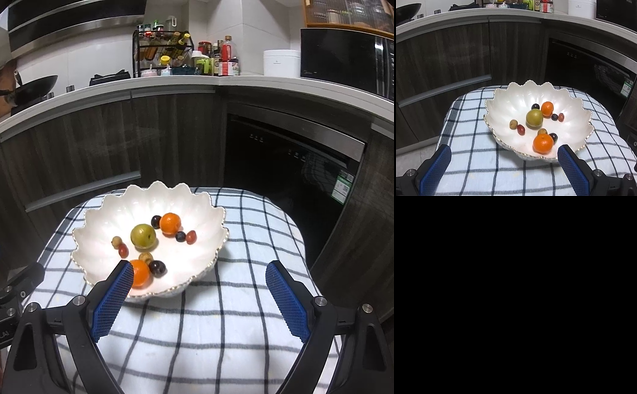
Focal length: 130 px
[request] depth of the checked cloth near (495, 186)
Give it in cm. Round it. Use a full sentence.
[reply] The camera's distance to the checked cloth near (495, 186) comes out to 21 cm.
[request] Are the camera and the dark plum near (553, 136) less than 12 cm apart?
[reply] no
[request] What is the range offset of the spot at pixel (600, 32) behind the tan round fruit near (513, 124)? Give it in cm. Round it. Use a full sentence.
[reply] In this image, the spot at pixel (600, 32) is behind the tan round fruit near (513, 124) by roughly 14 cm.
